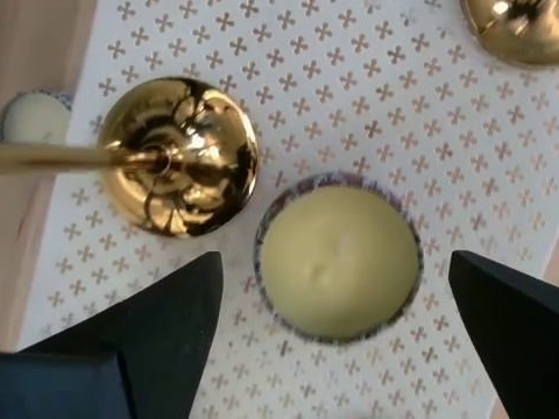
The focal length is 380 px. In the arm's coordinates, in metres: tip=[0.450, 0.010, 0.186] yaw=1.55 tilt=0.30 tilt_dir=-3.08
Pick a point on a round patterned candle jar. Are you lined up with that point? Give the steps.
Round patterned candle jar: at (339, 257)
Spot straight below the gripper: (343, 261)
Error right in the picture ≈ -0.001 m
Error up in the picture ≈ 0.001 m
Picture right, in the arm's axes = (cos(yaw), sin(yaw)) = (cos(1.55), sin(1.55)) = (0.021, 1.000)
Picture up, in the arm's axes = (-sin(yaw), cos(yaw)) = (-1.000, 0.021)
Move = error right · picture right + error up · picture up = -0.001 · (0.021, 1.000) + 0.001 · (-1.000, 0.021) = (-0.001, -0.001) m
New position = tip + move = (0.450, 0.010) + (-0.001, -0.001) = (0.449, 0.009) m
Distance to move = √((-0.001)² + (-0.001)²) = 0.001 m
Lined up (within 0.02 m)? 0.001 < 0.02, so yes
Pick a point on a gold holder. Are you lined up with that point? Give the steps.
Gold holder: at (538, 33)
Spot straight below the gripper: (343, 261)
Error right in the picture ≈ 0.074 m
Error up in the picture ≈ 0.085 m
Picture right, in the arm's axes = (cos(yaw), sin(yaw)) = (cos(1.55), sin(1.55)) = (0.021, 1.000)
Picture up, in the arm's axes = (-sin(yaw), cos(yaw)) = (-1.000, 0.021)
Move = error right · picture right + error up · picture up = 0.074 · (0.021, 1.000) + 0.085 · (-1.000, 0.021) = (-0.083, 0.076) m
New position = tip + move = (0.450, 0.010) + (-0.083, 0.076) = (0.367, 0.086) m
Distance to move = √((-0.083)² + 0.076²) = 0.113 m
Lined up (within 0.02 m)? 0.113 ≥ 0.02, so no
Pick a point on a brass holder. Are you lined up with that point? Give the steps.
Brass holder: at (176, 151)
Spot straight below the gripper: (343, 261)
Error right in the picture ≈ -0.063 m
Error up in the picture ≈ 0.040 m
Picture right, in the arm's axes = (cos(yaw), sin(yaw)) = (cos(1.55), sin(1.55)) = (0.021, 1.000)
Picture up, in the arm's axes = (-sin(yaw), cos(yaw)) = (-1.000, 0.021)
Move = error right · picture right + error up · picture up = -0.063 · (0.021, 1.000) + 0.040 · (-1.000, 0.021) = (-0.041, -0.062) m
New position = tip + move = (0.450, 0.010) + (-0.041, -0.062) = (0.409, -0.052) m
Distance to move = √((-0.041)² + (-0.062)²) = 0.074 m
Lined up (within 0.02 m)? 0.074 ≥ 0.02, so no
